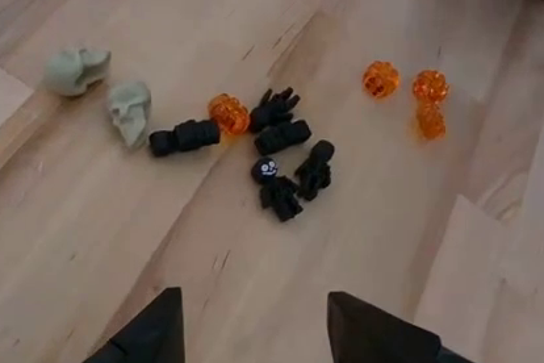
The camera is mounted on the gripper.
- Quick check: width of the pale skull located at (128, 97)?
- 1.8 cm.
- I need the length of the pale skull located at (128, 97).
- 3.1 cm.
- How much distance separates the camera from the pale skull located at (128, 97)?
- 20.4 cm.
